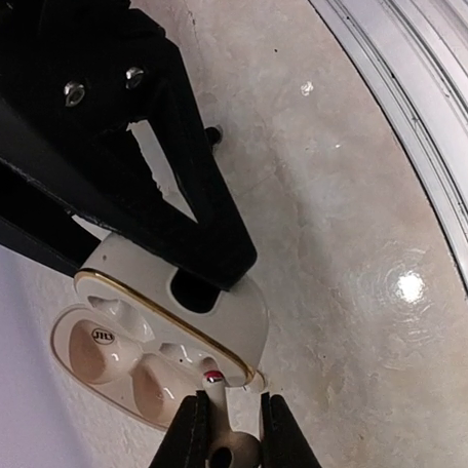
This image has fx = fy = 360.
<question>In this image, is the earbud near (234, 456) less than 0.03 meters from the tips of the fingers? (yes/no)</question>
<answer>Yes</answer>
